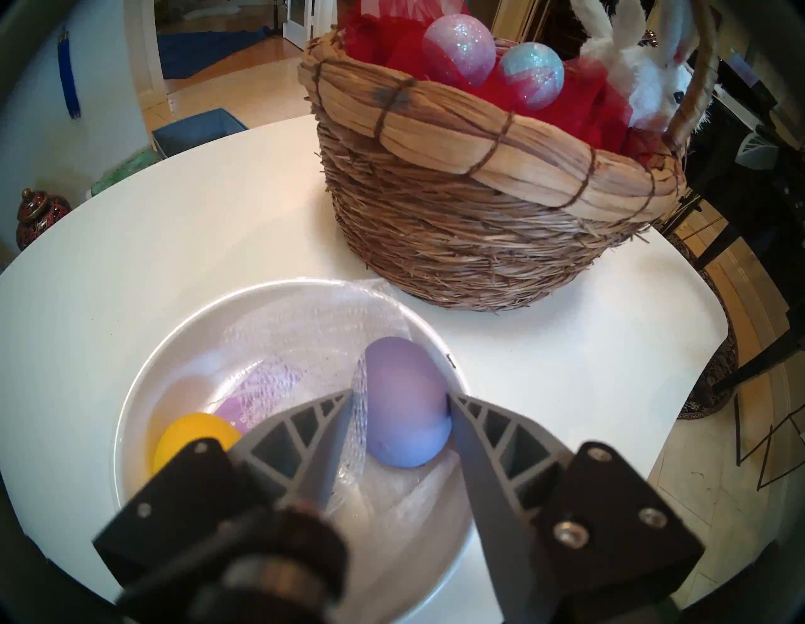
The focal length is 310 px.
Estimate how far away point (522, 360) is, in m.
0.201
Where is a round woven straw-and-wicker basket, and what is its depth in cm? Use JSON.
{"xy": [478, 216], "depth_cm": 13.4}
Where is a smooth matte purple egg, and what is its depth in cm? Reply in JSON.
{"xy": [403, 404], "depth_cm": 12.3}
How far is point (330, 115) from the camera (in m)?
0.131
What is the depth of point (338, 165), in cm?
15.9
